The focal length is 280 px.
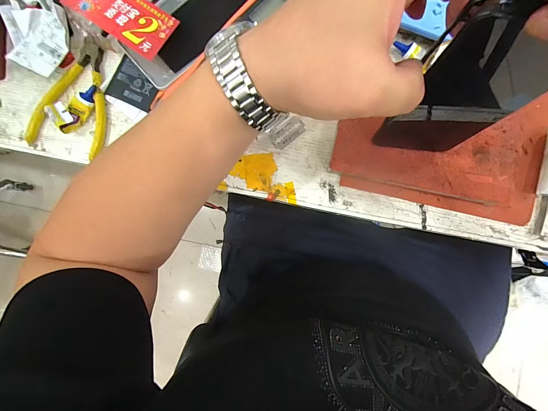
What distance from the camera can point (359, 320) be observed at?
280 mm

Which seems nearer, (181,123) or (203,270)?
(181,123)

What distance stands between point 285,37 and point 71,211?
19.4 cm

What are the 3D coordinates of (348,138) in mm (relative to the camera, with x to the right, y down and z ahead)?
(76, -68, 285)

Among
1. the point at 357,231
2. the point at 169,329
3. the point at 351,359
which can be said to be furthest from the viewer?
the point at 169,329

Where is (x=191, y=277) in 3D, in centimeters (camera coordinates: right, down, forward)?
(-31.6, 27.4, 107.1)

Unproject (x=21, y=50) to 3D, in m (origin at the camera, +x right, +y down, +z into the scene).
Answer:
(-0.271, -0.167, 0.301)

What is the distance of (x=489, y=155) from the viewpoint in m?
0.28

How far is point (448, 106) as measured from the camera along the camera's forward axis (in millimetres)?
321

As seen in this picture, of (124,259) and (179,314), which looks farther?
(179,314)

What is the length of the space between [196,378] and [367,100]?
305mm

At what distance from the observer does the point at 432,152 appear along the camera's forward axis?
0.917ft

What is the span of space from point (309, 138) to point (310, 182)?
0.165 feet

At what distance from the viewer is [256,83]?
161mm

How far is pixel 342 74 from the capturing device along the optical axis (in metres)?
0.14

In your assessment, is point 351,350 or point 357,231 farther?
point 357,231

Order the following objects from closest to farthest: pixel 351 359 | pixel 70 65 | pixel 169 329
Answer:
pixel 351 359 → pixel 70 65 → pixel 169 329

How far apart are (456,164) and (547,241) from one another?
0.458 ft

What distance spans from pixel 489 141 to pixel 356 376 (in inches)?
10.00

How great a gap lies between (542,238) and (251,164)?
1.065 feet

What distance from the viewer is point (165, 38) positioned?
0.29 metres

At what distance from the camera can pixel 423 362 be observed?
0.23 meters

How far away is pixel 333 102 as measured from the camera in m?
0.15
